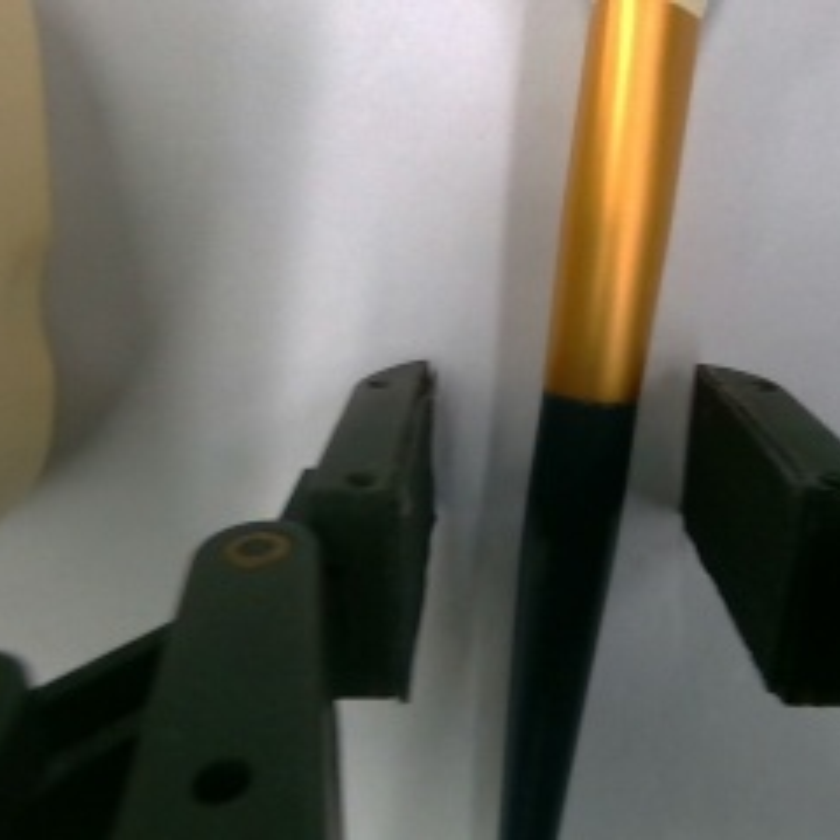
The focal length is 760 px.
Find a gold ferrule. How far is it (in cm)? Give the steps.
Location: (614, 267)
Edges: (569, 191), (670, 205)
Span in the image = √((670 − 569)² + (205 − 191)²) = 102 px
True span ≈ 1.2 cm
Depth = focal length × true span ÷ span in the image = 760 × 1.2 ÷ 102 = 8.9 cm
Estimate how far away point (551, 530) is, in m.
0.099
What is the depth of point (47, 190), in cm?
9.0
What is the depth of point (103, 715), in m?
0.064
